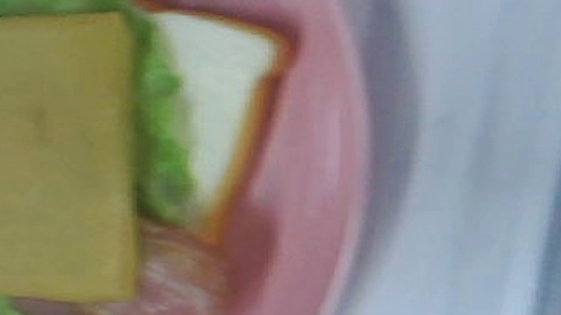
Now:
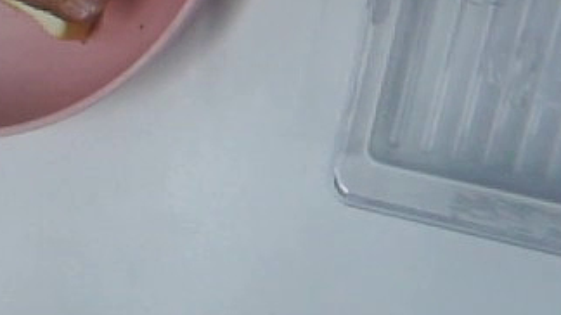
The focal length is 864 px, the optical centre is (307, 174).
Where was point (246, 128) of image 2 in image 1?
out of view
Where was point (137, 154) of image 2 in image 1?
out of view
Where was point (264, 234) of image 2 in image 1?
out of view
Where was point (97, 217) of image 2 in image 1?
out of view
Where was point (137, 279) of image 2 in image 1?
out of view
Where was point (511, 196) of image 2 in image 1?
out of view
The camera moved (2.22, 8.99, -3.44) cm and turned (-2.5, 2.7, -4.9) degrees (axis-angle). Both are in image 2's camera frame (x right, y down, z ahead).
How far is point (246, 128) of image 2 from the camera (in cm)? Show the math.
Match in image 1: out of view, so can't triangulate
Estimated depth ≈ 30.4 cm
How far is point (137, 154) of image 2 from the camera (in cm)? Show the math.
Match in image 1: out of view, so can't triangulate
Estimated depth ≈ 31.2 cm
